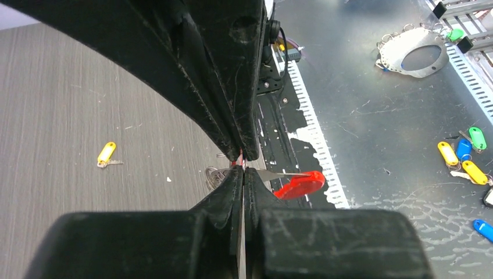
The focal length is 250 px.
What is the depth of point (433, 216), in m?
0.44
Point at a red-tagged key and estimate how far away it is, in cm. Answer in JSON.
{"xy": [303, 185], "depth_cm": 18.4}
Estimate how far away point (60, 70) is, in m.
0.61
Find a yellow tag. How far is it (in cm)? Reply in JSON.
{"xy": [108, 149], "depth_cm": 51.9}
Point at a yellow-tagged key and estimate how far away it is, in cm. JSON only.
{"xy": [471, 168], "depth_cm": 46.1}
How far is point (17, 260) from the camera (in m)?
0.45
